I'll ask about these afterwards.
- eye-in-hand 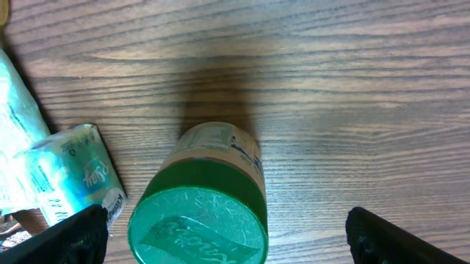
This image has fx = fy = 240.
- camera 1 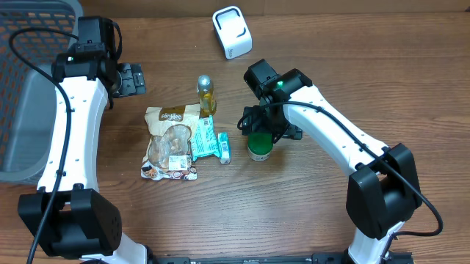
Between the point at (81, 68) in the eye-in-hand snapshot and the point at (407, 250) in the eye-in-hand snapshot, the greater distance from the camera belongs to the point at (81, 68) in the eye-in-hand snapshot.
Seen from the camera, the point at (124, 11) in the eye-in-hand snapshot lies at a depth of 0.15m.
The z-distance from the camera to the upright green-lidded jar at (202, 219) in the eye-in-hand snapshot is 0.10m.
